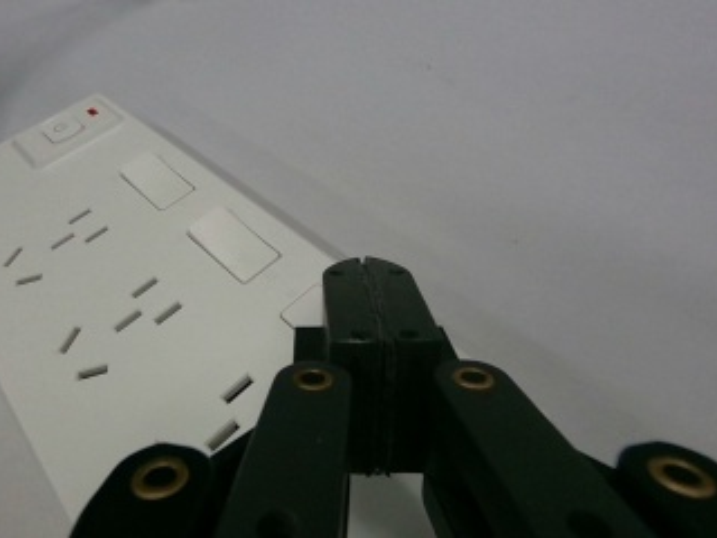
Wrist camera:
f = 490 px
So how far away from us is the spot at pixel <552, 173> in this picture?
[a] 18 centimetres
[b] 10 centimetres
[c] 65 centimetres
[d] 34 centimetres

a

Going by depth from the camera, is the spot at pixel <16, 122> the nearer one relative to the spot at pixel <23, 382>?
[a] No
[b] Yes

a

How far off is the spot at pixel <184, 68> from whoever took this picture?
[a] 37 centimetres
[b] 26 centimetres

b

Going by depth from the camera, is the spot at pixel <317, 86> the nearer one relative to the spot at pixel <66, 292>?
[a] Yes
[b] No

b

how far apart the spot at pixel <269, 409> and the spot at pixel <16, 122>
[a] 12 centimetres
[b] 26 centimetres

b

